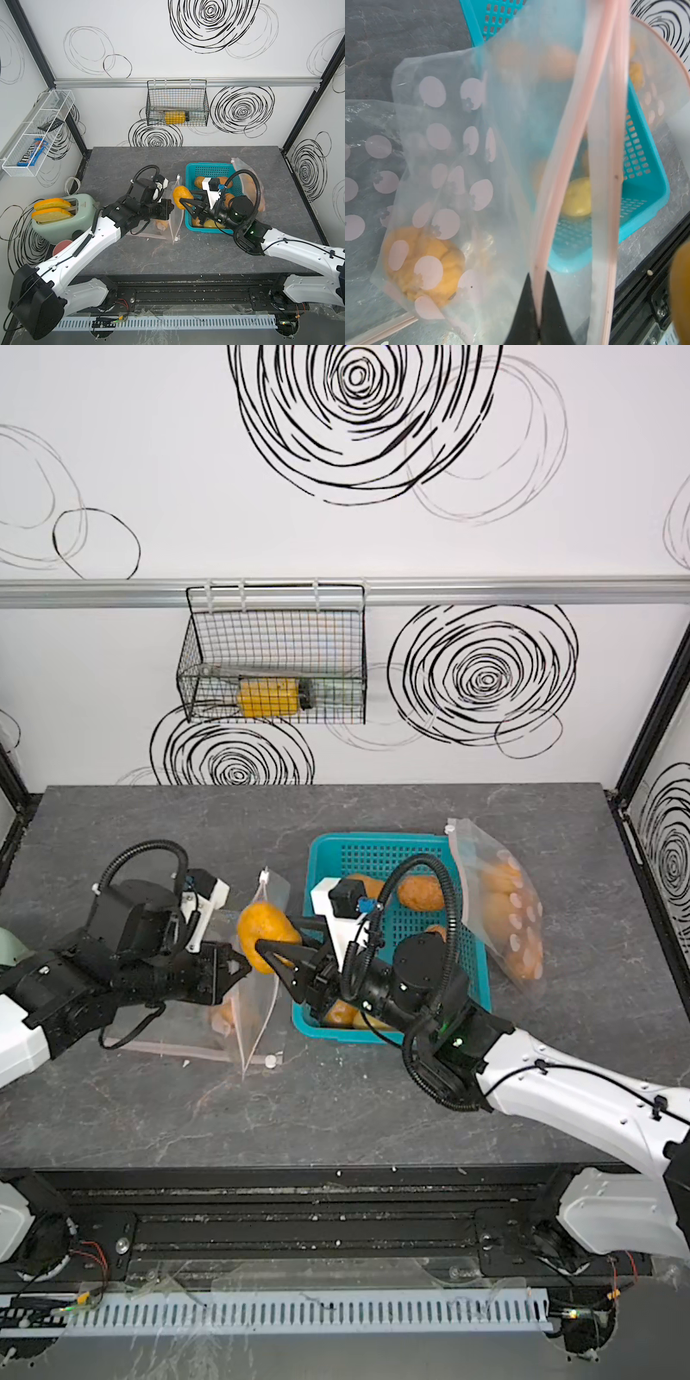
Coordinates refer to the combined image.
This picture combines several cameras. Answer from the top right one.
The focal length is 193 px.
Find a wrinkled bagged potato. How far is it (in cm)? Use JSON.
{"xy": [424, 265], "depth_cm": 19.9}
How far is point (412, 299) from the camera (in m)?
0.192
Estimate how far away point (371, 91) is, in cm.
23.9
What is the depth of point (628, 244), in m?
0.398
